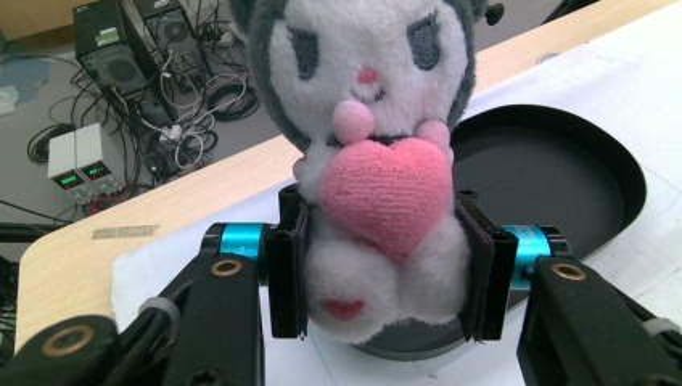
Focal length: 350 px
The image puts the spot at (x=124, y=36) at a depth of 1.148 metres.
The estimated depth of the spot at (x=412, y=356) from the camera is 0.225 metres.
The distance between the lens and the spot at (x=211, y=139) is 1.362 metres.
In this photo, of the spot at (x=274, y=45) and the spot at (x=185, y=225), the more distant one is the spot at (x=185, y=225).
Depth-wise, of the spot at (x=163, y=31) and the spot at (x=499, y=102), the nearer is the spot at (x=499, y=102).
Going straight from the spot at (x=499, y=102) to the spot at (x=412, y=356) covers 0.293 metres.
